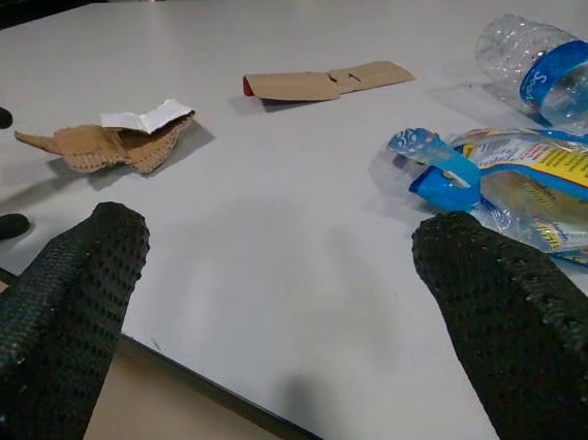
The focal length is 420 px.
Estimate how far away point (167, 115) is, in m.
0.336
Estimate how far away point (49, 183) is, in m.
0.301
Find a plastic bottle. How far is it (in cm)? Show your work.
Position in the image: (538, 63)
Edge pixels: (523, 100), (562, 31)
Apparent size = sqrt((562 - 523)^2 + (100 - 31)^2) = 79 px
Real size ≈ 5.1 cm
Depth = focal length * real size / apparent size = 420 * 5.1 / 79 = 27.1 cm
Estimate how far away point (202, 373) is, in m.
0.162
